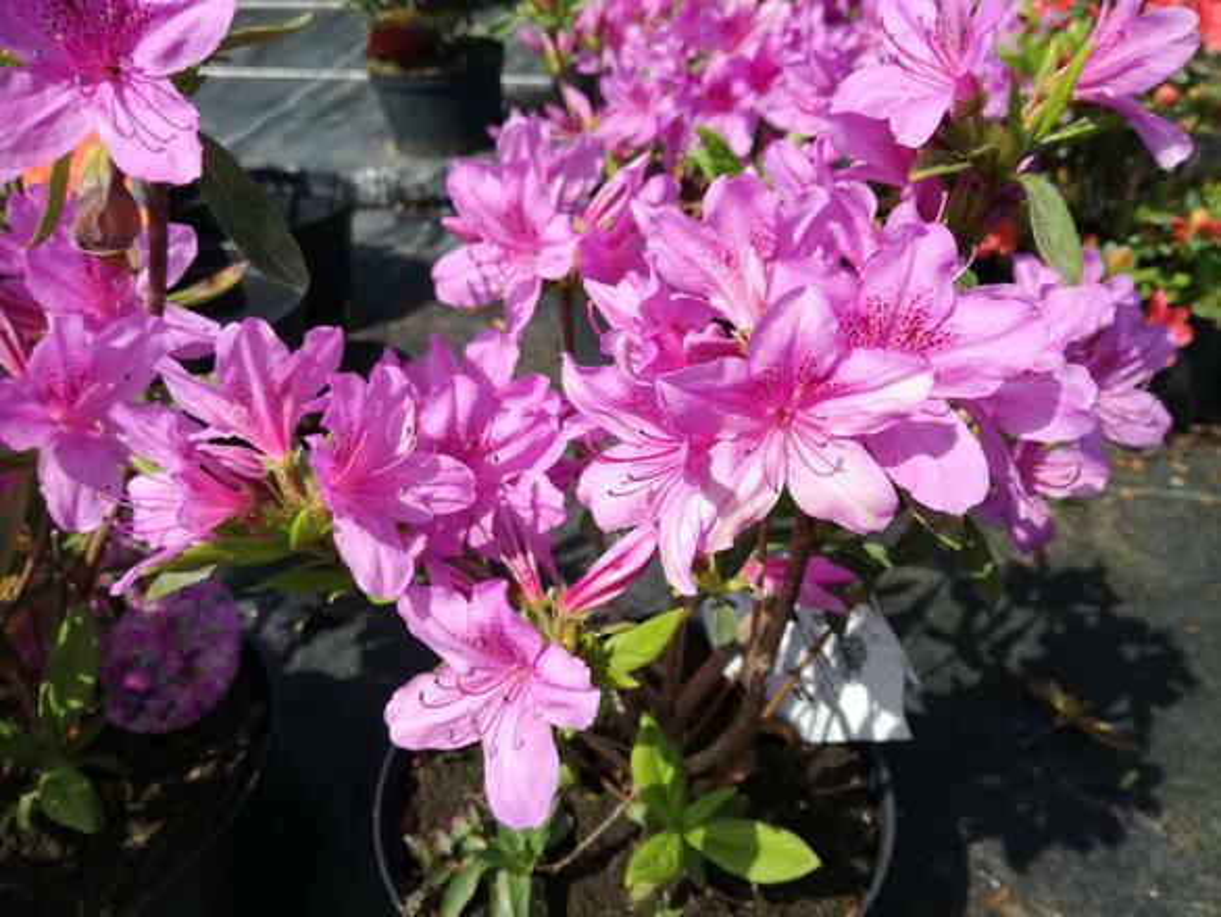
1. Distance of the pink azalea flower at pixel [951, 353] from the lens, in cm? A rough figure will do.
39 centimetres.
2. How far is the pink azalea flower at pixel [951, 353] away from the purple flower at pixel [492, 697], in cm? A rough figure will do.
16 centimetres.
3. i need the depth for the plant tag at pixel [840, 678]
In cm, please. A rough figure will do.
56 centimetres.
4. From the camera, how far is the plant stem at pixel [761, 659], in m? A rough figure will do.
0.49 metres.
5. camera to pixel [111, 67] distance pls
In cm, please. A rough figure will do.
42 centimetres.
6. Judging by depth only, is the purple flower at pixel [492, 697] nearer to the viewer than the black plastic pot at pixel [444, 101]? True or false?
True.
